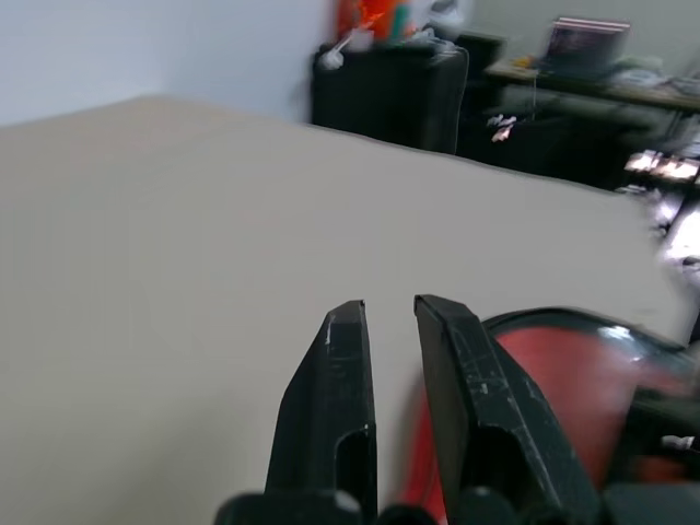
1. Is it the spot at (295, 404) or the spot at (679, 294) that's closer to the camera?
The spot at (295, 404).
2. Guess how far the spot at (552, 440) is from the lens.
About 6.1 cm.
3. Is the distance from the camera to the spot at (343, 368) smaller than the distance from the camera to the spot at (410, 15)? True or false?
True.
4. How far from the camera would you say the spot at (590, 502) is?
About 5.4 cm.
